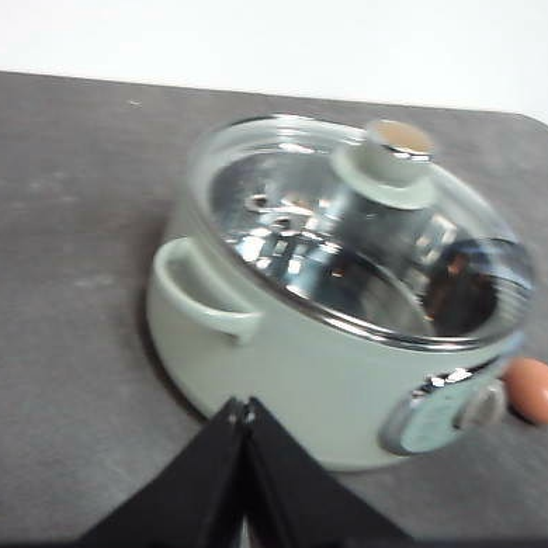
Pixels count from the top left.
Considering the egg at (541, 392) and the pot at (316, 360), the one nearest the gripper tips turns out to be the pot.
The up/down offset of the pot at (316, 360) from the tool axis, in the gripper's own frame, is 8.3 cm down.
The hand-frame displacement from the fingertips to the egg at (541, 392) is 23.5 cm right, 17.9 cm down and 32.8 cm forward.
